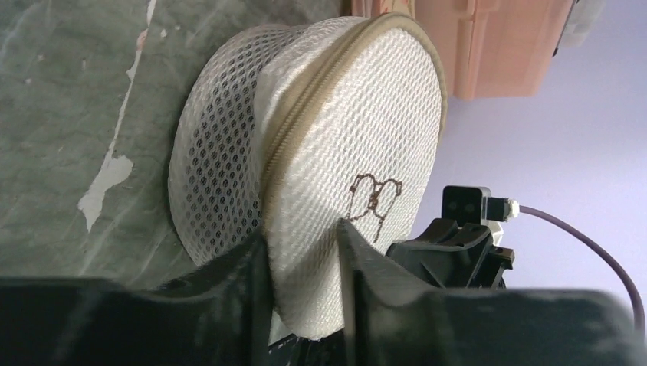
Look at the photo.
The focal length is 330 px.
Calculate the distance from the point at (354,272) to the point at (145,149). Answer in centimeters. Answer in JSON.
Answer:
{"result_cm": 11.8}
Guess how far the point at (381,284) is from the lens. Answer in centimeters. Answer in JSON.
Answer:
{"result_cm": 7.6}
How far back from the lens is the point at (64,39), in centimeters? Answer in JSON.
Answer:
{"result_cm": 11.5}
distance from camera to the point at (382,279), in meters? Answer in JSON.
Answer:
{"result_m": 0.080}
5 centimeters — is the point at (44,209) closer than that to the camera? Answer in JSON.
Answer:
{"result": false}
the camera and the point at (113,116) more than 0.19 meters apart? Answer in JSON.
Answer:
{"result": false}
